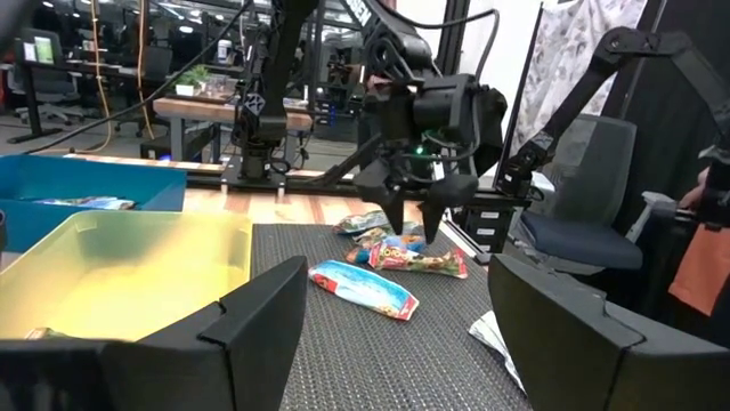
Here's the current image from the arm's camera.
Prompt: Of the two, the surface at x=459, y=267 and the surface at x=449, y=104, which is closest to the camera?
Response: I'd say the surface at x=449, y=104.

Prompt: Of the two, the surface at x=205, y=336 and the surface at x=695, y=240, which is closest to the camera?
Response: I'd say the surface at x=205, y=336.

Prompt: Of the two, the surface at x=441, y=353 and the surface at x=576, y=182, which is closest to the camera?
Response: I'd say the surface at x=441, y=353.

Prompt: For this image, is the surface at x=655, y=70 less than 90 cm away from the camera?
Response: No.

